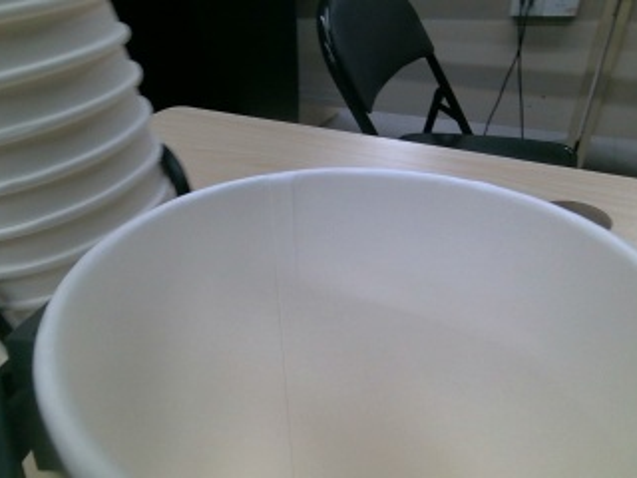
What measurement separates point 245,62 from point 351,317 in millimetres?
1162

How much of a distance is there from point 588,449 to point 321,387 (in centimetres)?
5.5

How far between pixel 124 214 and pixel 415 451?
11.3cm

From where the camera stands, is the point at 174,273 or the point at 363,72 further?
the point at 363,72

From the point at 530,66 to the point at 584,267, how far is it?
5.062 feet

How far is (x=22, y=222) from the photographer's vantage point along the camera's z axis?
0.121 m

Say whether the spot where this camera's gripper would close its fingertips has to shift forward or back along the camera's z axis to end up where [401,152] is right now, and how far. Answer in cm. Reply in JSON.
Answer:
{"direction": "forward", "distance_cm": 34.3}

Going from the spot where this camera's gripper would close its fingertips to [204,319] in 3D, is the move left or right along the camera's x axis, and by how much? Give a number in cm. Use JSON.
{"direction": "left", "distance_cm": 2.8}

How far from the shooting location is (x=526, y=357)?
0.087 m

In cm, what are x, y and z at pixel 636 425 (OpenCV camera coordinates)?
(4.5, 2.7, 6.3)

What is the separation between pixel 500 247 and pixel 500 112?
1.582m

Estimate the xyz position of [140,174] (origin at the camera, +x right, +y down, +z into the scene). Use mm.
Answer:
(-60, -22, 143)

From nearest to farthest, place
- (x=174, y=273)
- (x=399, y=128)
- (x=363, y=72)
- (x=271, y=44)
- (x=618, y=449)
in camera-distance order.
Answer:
(x=618, y=449) → (x=174, y=273) → (x=363, y=72) → (x=271, y=44) → (x=399, y=128)

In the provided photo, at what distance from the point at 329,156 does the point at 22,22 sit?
36.7 cm

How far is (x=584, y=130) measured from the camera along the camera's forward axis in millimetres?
1392

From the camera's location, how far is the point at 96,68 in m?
0.121

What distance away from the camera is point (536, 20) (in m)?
1.313

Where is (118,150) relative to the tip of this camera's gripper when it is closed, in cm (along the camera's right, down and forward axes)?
(-6.7, -3.6, 2.0)

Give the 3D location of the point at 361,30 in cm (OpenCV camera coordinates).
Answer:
(7.8, -38.4, 80.1)

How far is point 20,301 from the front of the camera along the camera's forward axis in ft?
0.432

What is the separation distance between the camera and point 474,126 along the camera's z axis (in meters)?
1.550

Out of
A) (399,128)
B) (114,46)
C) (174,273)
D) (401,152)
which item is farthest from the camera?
(399,128)

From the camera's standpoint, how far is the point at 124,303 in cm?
7.5

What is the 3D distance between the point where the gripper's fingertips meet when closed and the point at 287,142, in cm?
40.8

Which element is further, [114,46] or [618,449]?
[114,46]

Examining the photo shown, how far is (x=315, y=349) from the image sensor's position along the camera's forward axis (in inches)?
4.14

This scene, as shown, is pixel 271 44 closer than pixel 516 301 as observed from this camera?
No
